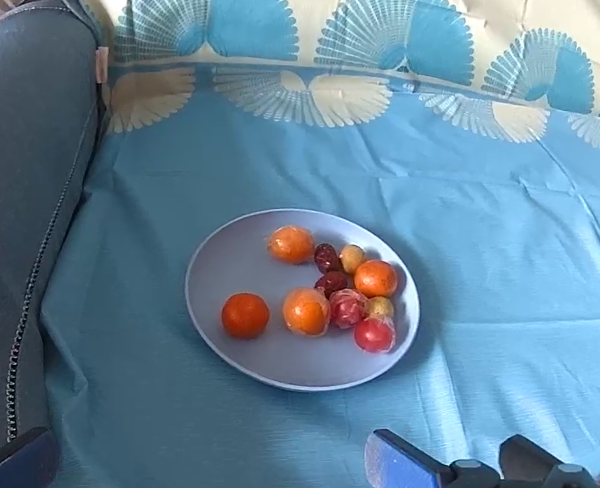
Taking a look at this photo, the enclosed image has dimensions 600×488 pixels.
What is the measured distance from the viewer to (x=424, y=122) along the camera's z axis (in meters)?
0.667

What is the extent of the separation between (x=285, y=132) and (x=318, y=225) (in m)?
0.202

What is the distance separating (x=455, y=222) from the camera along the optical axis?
52.0 cm

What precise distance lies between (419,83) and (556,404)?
0.538 m

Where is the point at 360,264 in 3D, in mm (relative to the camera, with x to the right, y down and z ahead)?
(54, 17, 419)

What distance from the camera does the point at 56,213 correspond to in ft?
1.349

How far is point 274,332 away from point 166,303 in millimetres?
94

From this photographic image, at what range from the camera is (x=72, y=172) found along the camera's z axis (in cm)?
46.9

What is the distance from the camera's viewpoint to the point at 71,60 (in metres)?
0.513

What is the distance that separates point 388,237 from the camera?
49.0 centimetres

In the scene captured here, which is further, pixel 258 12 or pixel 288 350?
pixel 258 12

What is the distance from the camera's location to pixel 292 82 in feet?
2.273

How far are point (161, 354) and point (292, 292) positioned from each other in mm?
114

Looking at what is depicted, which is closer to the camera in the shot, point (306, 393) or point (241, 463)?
point (241, 463)

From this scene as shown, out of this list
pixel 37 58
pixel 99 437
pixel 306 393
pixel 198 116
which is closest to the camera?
pixel 99 437

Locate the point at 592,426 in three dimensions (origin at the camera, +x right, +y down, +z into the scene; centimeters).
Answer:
(27.2, 14.7, 34.7)

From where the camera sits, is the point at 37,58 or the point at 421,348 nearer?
the point at 421,348

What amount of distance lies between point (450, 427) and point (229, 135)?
0.431m

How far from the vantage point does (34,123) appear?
0.401 metres

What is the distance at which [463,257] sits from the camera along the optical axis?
0.480 metres

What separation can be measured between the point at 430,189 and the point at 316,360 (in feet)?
0.945

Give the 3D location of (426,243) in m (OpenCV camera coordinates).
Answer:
(0.134, -0.004, 0.490)

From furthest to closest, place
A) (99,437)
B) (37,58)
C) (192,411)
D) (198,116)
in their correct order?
(198,116)
(37,58)
(192,411)
(99,437)
